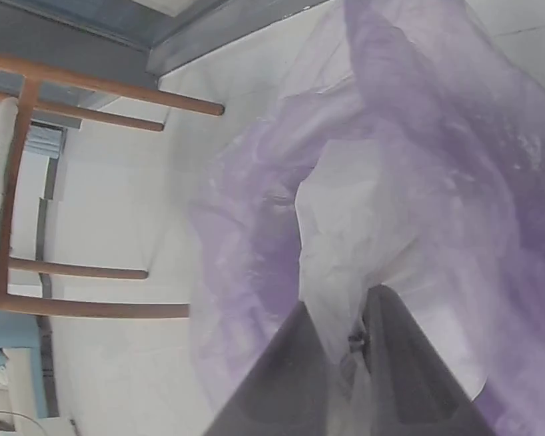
**Question:** How far away from the viewer does the point at (206, 21) sit? Answer in cm. Round it. Just the number.
**Answer:** 74

**Question:** Say which is nearer to the lens: the point at (272, 83) or the point at (186, 255).
**Answer:** point at (272, 83)

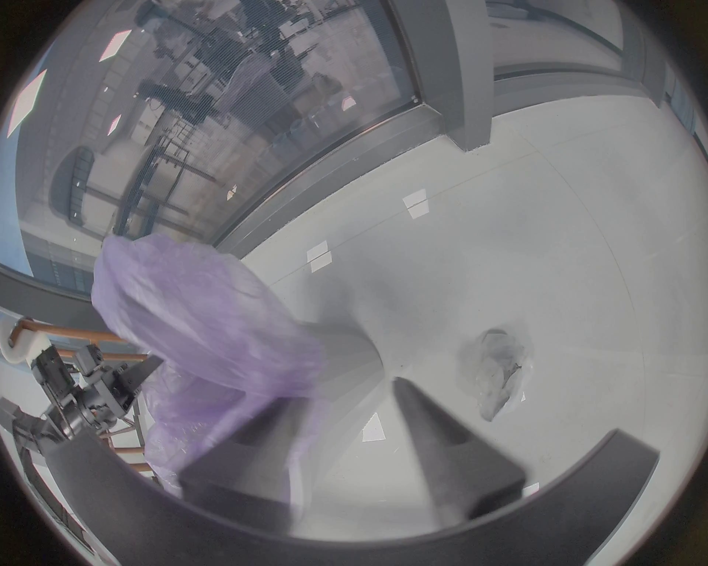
**Question:** How far away from the viewer does the point at (391, 228) sit? Answer in cm. Round it. Just the number.
**Answer:** 34

